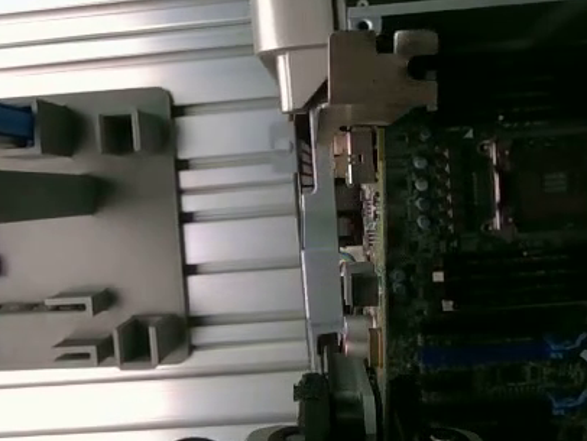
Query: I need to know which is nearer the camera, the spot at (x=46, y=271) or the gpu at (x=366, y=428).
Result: The gpu at (x=366, y=428)
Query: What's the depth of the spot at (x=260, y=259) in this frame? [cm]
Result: 42.9 centimetres
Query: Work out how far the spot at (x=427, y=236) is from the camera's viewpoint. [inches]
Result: 15.6 inches
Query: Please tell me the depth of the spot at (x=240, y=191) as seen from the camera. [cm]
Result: 42.8 centimetres
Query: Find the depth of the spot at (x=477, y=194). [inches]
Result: 15.4 inches
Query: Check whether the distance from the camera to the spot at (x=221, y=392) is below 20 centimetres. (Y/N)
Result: N
